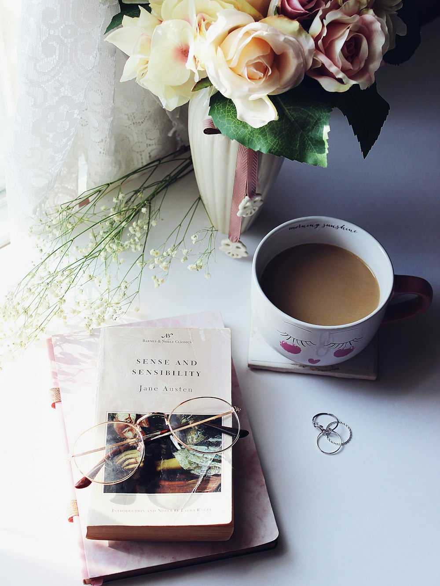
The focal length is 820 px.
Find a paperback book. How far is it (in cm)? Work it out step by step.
Pixel: (165, 459)
Endpoints: (158, 540), (163, 329)
Apparent size = √((163 - 158)² + (540 - 329)²) = 211 px
Real size ≈ 17.8 cm
Depth = focal length · real size / apparent size = 820 · 17.8 / 211 = 69.2 cm
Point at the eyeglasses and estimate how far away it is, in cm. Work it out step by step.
Pixel: (137, 430)
Endpoints: (70, 458), (237, 416)
Apparent size = √((237 - 70)² + (458 - 416)²) = 172 px
Real size ≈ 14.6 cm
Depth = focal length · real size / apparent size = 820 · 14.6 / 172 = 69.6 cm
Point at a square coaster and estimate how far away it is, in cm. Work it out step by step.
Pixel: (285, 365)
Endpoints: (249, 354), (376, 367)
Apparent size = √((376 - 249)² + (367 - 354)²) = 128 px
Real size ≈ 11.9 cm
Depth = focal length · real size / apparent size = 820 · 11.9 / 128 = 76.2 cm
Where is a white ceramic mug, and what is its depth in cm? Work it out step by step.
Pixel: (337, 336)
Endpoints: (251, 302), (427, 283)
Apparent size = √((427 - 251)² + (302 - 283)²) = 177 px
Real size ≈ 15.6 cm
Depth = focal length · real size / apparent size = 820 · 15.6 / 177 = 72.3 cm
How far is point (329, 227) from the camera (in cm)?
76.5
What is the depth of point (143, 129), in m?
0.86
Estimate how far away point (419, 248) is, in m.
0.85
